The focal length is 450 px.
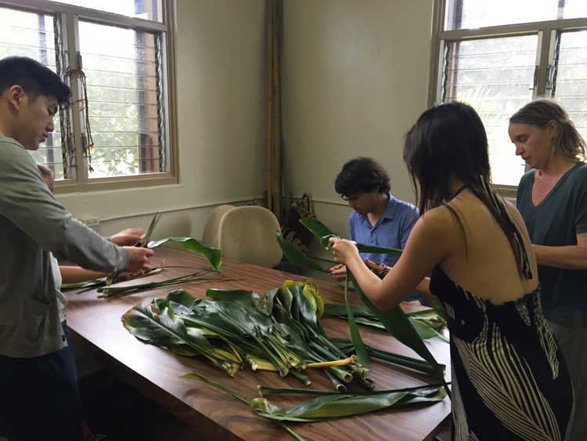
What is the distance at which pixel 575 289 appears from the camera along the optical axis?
1625 mm

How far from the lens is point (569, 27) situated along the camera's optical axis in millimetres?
2621

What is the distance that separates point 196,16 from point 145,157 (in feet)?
3.51

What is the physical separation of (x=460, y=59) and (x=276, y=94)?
1476 millimetres

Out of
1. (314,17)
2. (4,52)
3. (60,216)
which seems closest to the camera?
(60,216)

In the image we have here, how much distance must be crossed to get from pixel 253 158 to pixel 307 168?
472 millimetres

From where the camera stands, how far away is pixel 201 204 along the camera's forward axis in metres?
3.43

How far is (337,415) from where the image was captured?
105 cm

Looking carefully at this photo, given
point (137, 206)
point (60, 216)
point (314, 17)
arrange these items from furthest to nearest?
1. point (314, 17)
2. point (137, 206)
3. point (60, 216)

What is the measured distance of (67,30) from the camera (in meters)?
2.62

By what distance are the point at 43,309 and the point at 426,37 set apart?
2.83m

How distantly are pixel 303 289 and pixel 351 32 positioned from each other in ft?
8.10

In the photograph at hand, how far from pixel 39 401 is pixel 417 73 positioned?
2.89 m

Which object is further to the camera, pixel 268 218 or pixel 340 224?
pixel 340 224

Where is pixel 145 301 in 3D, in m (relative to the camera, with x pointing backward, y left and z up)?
(-1.80, 0.59, -0.32)

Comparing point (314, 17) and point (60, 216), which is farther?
point (314, 17)

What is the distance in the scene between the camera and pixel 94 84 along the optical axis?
280 cm

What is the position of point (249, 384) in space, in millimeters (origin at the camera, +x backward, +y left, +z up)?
(-1193, 117, -434)

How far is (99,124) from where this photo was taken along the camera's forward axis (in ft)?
9.36

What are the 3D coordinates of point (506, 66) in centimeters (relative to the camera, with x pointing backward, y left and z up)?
(-289, -137, 99)

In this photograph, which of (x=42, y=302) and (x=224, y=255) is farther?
(x=224, y=255)

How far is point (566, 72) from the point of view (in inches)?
106

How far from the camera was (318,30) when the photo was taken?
3.62 metres
